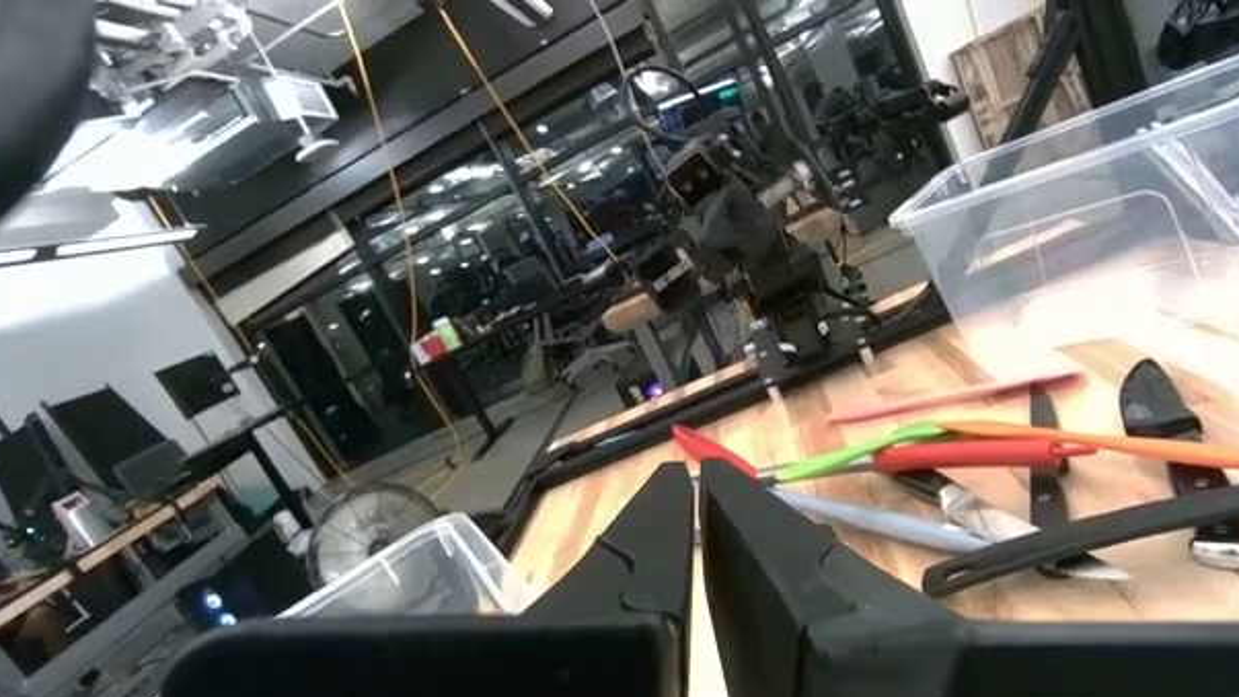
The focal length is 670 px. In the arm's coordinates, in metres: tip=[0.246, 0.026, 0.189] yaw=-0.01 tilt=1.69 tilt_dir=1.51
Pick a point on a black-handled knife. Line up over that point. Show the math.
Black-handled knife: at (1157, 414)
Where the gripper would land: below the picture
Offset right in the picture ≈ 0.235 m
Offset up in the picture ≈ 0.275 m
Picture right, in the arm's axes = (cos(yaw), sin(yaw)) = (cos(-0.01), sin(-0.01)) = (1.000, -0.010)
Picture up, in the arm's axes = (-sin(yaw), cos(yaw)) = (0.010, 1.000)
Move = offset right · picture right + offset up · picture up = 0.235 · (1.000, -0.010) + 0.275 · (0.010, 1.000) = (0.238, 0.273) m
Target = tip + move = (0.246, 0.026) + (0.238, 0.273) = (0.484, 0.299) m
Distance to move = √(0.238² + 0.273²) = 0.362 m
Lined up before the move (within 0.02 m)? 0.362 ≥ 0.02, so no
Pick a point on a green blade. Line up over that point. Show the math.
Green blade: at (810, 469)
Where the gripper would land: below the picture
Offset right in the picture ≈ 0.045 m
Offset up in the picture ≈ 0.379 m
Picture right, in the arm's axes = (cos(yaw), sin(yaw)) = (cos(-0.01), sin(-0.01)) = (1.000, -0.010)
Picture up, in the arm's axes = (-sin(yaw), cos(yaw)) = (0.010, 1.000)
Move = offset right · picture right + offset up · picture up = 0.045 · (1.000, -0.010) + 0.379 · (0.010, 1.000) = (0.049, 0.379) m
Target = tip + move = (0.246, 0.026) + (0.049, 0.379) = (0.295, 0.405) m
Distance to move = √(0.049² + 0.379²) = 0.382 m
Lined up before the move (within 0.02 m)? 0.382 ≥ 0.02, so no
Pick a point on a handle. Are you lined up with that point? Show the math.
Handle: at (979, 453)
Where the gripper would land: below the picture
Offset right in the picture ≈ 0.135 m
Offset up in the picture ≈ 0.284 m
Picture right, in the arm's axes = (cos(yaw), sin(yaw)) = (cos(-0.01), sin(-0.01)) = (1.000, -0.010)
Picture up, in the arm's axes = (-sin(yaw), cos(yaw)) = (0.010, 1.000)
Move = offset right · picture right + offset up · picture up = 0.135 · (1.000, -0.010) + 0.284 · (0.010, 1.000) = (0.138, 0.283) m
Target = tip + move = (0.246, 0.026) + (0.138, 0.283) = (0.384, 0.309) m
Distance to move = √(0.138² + 0.283²) = 0.315 m
Lined up (within 0.02 m)? 0.315 ≥ 0.02, so no
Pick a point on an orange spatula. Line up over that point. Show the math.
Orange spatula: at (1176, 451)
Where the gripper would land: below the picture
Offset right in the picture ≈ 0.204 m
Offset up in the picture ≈ 0.218 m
Picture right, in the arm's axes = (cos(yaw), sin(yaw)) = (cos(-0.01), sin(-0.01)) = (1.000, -0.010)
Picture up, in the arm's axes = (-sin(yaw), cos(yaw)) = (0.010, 1.000)
Move = offset right · picture right + offset up · picture up = 0.204 · (1.000, -0.010) + 0.218 · (0.010, 1.000) = (0.206, 0.216) m
Target = tip + move = (0.246, 0.026) + (0.206, 0.216) = (0.452, 0.242) m
Distance to move = √(0.206² + 0.216²) = 0.298 m
Lined up before the move (within 0.02 m)? 0.298 ≥ 0.02, so no
